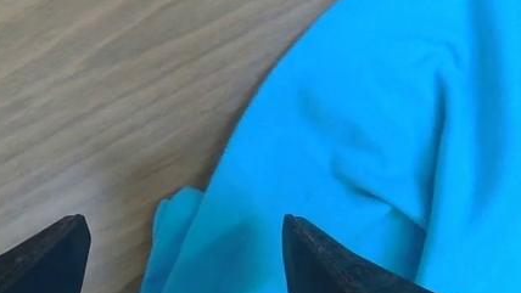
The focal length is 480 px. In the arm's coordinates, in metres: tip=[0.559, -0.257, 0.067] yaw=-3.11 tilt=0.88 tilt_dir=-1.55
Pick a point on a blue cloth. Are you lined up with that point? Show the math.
Blue cloth: at (420, 125)
Where the gripper would land, going straight down: (187, 213)
Gap right in the image ≈ 0.092 m
Gap up in the image ≈ 0.034 m
Image right, in the arm's axes = (cos(yaw), sin(yaw)) = (cos(-3.11), sin(-3.11)) = (-1.000, -0.032)
Image up, in the arm's axes = (-sin(yaw), cos(yaw)) = (0.032, -1.000)
Move = gap right × image right + gap up × image up = 0.092 × (-1.000, -0.032) + 0.034 × (0.032, -1.000) = (-0.091, -0.037) m
Target = tip + move = (0.559, -0.257) + (-0.091, -0.037) = (0.468, -0.294) m
Length of the move = √((-0.091)² + (-0.037)²) = 0.098 m
Lined up (within 0.02 m)? 0.098 ≥ 0.02, so no
